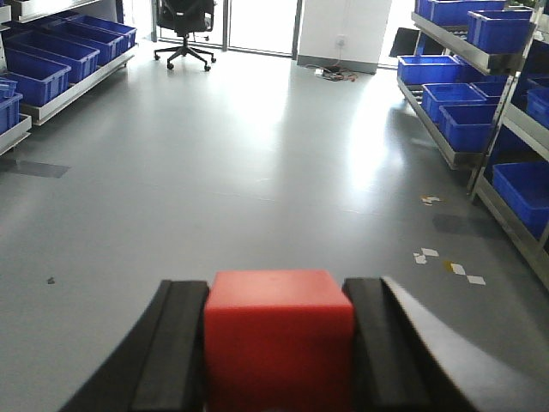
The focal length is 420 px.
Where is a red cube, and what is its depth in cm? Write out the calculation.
Position in the image: (279, 330)
Opposite edges: (205, 341), (351, 341)
Size in pixels = 351 - 205 = 146 px
True size ~ 3.1 cm
Depth = focal length * true size / size in pixels = 420 * 3.1 / 146 = 8.9 cm
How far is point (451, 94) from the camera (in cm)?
304.9
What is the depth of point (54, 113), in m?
2.447
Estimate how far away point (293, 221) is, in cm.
200.7
